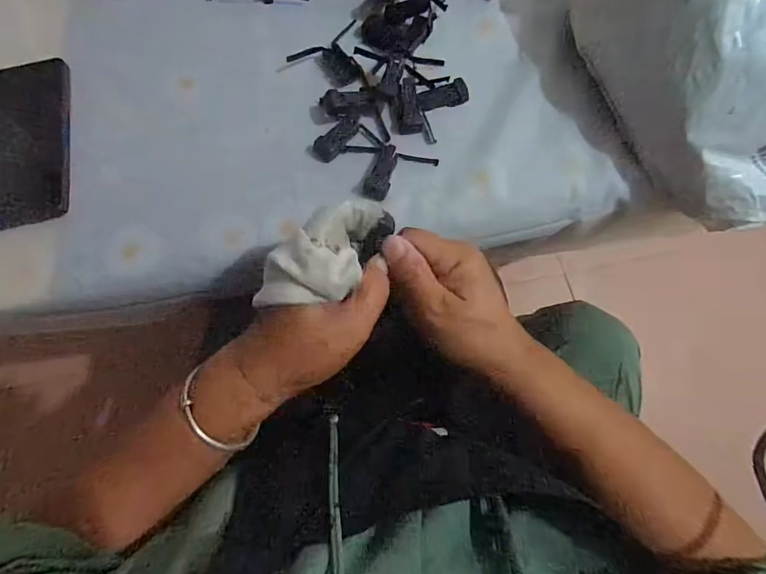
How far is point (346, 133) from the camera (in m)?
0.360
